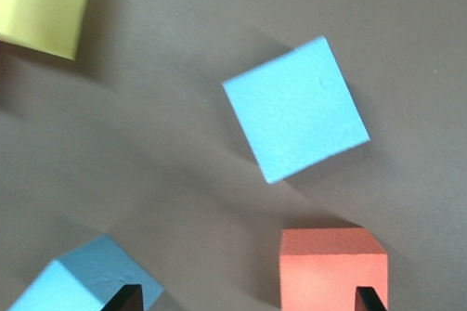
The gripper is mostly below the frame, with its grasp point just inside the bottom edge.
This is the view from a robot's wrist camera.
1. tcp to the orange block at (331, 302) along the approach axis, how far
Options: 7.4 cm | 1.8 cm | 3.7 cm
3.7 cm
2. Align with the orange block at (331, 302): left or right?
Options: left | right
right
